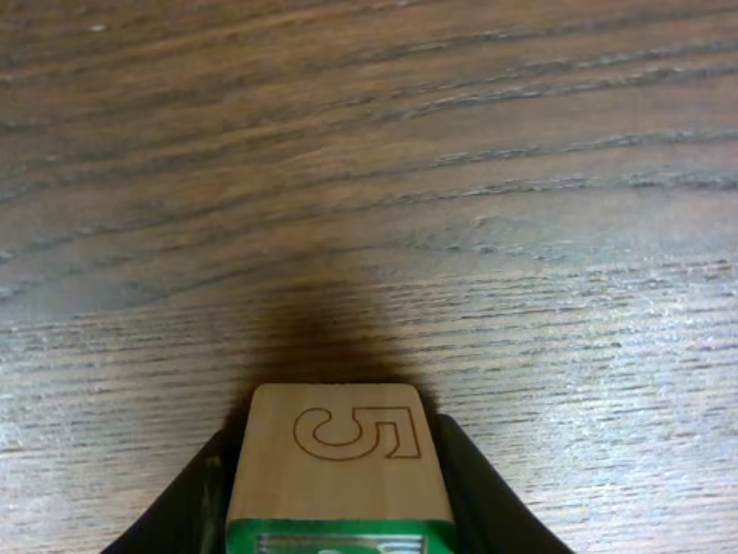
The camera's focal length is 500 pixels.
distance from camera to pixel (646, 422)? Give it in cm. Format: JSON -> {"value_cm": 10.7}
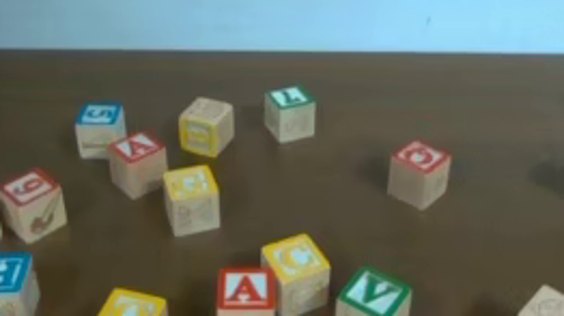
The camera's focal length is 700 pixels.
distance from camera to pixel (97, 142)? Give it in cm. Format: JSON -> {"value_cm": 51.9}
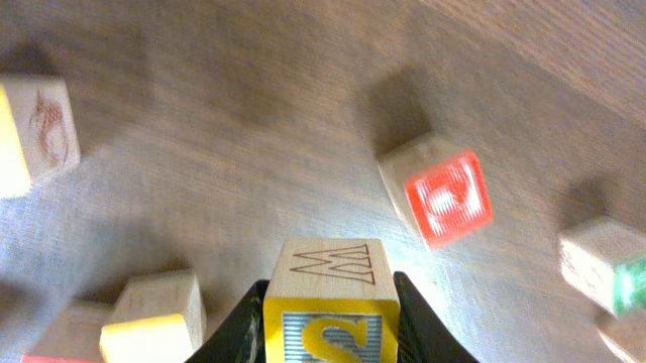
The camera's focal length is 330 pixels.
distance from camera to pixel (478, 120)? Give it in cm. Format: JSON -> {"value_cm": 14.8}
